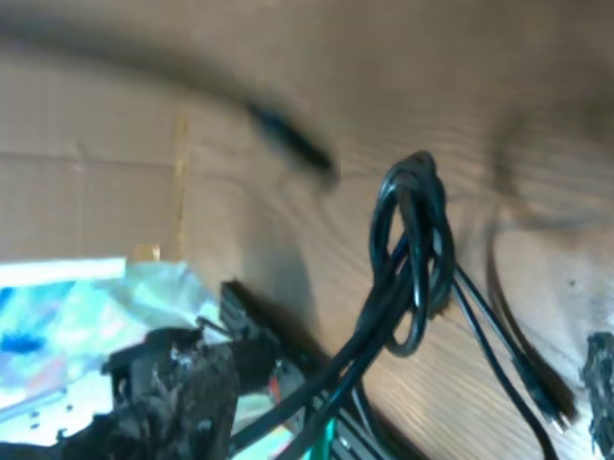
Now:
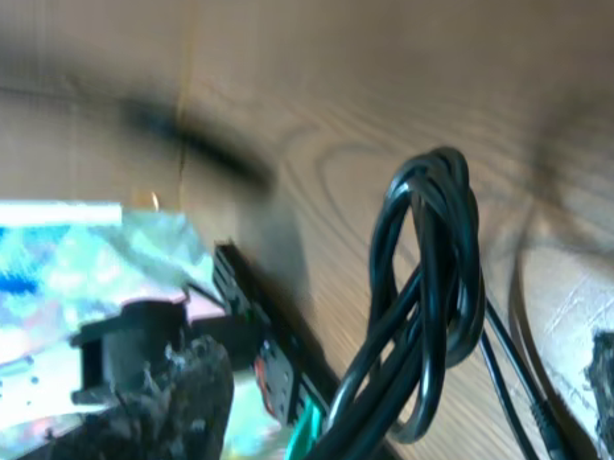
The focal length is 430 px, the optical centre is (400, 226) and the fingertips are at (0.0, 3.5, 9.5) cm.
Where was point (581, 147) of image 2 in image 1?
[526, 147]
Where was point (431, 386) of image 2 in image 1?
[423, 310]
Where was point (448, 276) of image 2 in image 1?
[426, 231]
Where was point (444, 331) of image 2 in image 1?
[427, 267]
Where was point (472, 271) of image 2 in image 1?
[443, 226]
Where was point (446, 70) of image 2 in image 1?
[418, 101]
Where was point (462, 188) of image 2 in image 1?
[431, 172]
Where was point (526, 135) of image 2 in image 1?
[484, 143]
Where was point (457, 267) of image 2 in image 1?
[432, 224]
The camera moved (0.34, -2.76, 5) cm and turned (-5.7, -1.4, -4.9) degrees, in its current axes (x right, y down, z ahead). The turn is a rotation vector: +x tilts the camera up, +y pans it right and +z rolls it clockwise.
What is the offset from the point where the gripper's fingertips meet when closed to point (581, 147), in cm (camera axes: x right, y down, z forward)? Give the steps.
Same point in image 1: (526, 147)
Lens distortion: small
Corrected for the turn = (526, 147) rotated by (5.7, 1.4, 4.9) degrees = (549, 113)
Disparity in y = 113 - 147 = -34 px
Pixels from centre = 113 - 226 = -113 px
Depth = (focal length * move down - pixels from centre * move ahead) / disparity = (430 * (-2.76) - (-113) * 5) / (-34) = (-1186.8 - (-565)) / (-34) = -621.8 / (-34) = 18.3 cm
Right of the camera = (x - centre x) * depth / focal length = (581 - 400) * 18.3 / 430 = 7.7 cm
Down from the camera = (y - centre y) * depth / focal length = (147 - 226) * 18.3 / 430 = -3.4 cm
From the fingertips = (right, down, depth) - fingertips = (7.7, -3.4, 18.3) - (0.0, 3.5, 9.5) = (7.7, -6.9, 8.8) cm
Between the fingers? no
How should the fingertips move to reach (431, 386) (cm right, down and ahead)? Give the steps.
Same point in image 1: (423, 310)
Lens distortion: small
Corrected for the turn = (423, 310) rotated by (5.7, 1.4, 4.9) degrees = (428, 269)
Disparity in y = 269 - 386 = -117 px
Pixels from centre = 269 - 226 = 43 px
Depth = (focal length * move down - pixels from centre * move ahead) / disparity = (430 * (-2.76) - 43 * 5) / (-117) = (-1186.8 - 215) / (-117) = -1401.8 / (-117) = 12.0 cm
Right of the camera = (x - centre x) * depth / focal length = (431 - 400) * 12.0 / 430 = 0.9 cm
Down from the camera = (y - centre y) * depth / focal length = (386 - 226) * 12.0 / 430 = 4.5 cm
From the fingertips = (right, down, depth) - fingertips = (0.9, 4.5, 12.0) - (0.0, 3.5, 9.5) = (0.9, 1.0, 2.5) cm
Between the fingers? no
